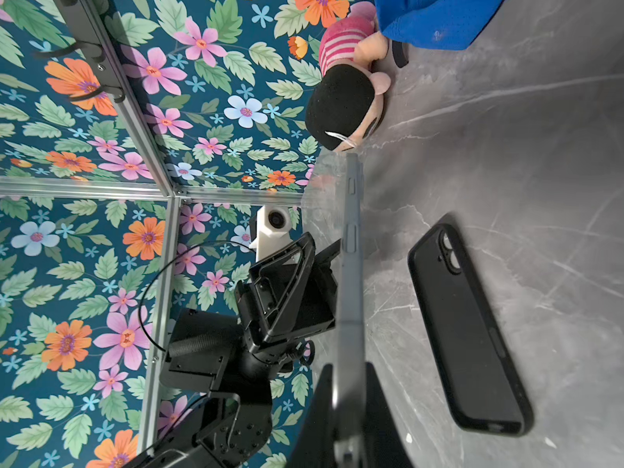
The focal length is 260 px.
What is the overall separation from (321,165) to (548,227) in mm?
534

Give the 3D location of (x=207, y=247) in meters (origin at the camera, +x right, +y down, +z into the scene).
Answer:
(-0.315, 0.037, 0.865)

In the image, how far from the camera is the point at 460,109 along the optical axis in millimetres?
205

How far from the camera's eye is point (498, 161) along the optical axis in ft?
0.567

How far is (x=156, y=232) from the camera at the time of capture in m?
0.843

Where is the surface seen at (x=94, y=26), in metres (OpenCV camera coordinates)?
(-0.295, -0.268, 0.397)

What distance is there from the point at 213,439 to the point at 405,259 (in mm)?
267

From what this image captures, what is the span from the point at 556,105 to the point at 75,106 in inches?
29.42

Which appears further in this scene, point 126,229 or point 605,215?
point 126,229

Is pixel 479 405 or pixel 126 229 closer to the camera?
pixel 479 405

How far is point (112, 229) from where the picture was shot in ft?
2.695

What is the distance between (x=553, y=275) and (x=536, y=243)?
2.0cm

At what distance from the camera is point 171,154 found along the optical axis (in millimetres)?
712

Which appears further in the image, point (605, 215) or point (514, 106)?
point (514, 106)

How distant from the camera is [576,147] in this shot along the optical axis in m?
0.126

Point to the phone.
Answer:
(350,263)

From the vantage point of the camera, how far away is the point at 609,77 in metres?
0.112

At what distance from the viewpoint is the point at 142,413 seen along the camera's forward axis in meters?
0.716
